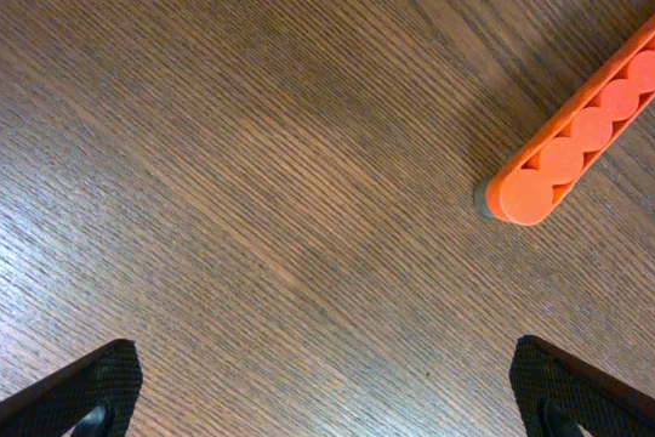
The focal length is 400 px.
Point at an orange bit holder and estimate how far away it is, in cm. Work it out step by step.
Pixel: (519, 196)
Edges: (581, 88), (623, 130)
Span in pixels = √((623 − 581)² + (130 − 88)²) = 59 px
Physical span ≈ 1.9 cm
Depth = focal length × physical span / span in pixels = 400 × 1.9 / 59 = 12.9 cm
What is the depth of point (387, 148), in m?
0.14
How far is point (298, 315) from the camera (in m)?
0.15
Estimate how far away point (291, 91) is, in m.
0.14
